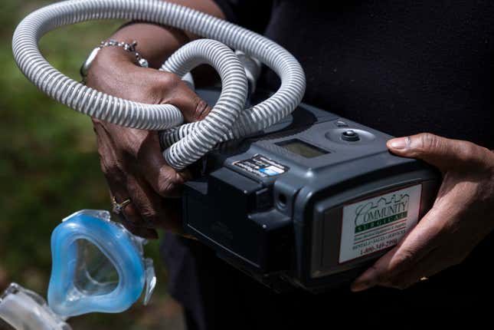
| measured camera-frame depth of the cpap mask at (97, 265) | 928 mm |
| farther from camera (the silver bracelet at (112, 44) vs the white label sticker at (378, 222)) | the silver bracelet |
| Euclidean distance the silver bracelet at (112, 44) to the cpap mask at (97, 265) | 204 mm |
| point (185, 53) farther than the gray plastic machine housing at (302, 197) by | 139 mm |
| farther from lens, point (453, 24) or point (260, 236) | point (453, 24) |
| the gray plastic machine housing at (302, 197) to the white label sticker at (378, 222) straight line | 78 mm |
